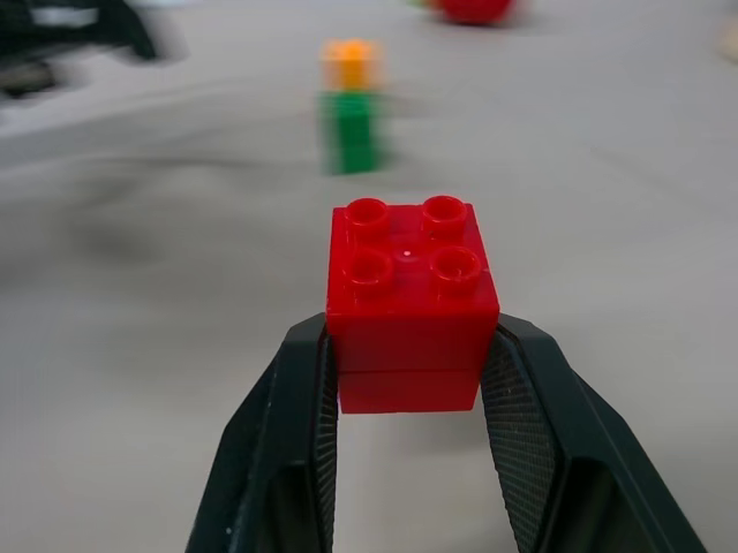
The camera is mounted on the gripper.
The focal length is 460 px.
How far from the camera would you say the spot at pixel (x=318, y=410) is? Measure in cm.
around 6.5 cm
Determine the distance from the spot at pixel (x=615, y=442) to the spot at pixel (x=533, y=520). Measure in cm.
around 1.7 cm
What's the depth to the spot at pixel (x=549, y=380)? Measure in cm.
around 6.8 cm
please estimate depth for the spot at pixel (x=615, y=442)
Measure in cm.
around 6.1 cm
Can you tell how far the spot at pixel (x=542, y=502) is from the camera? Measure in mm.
around 63 mm
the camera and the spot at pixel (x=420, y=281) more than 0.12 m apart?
no
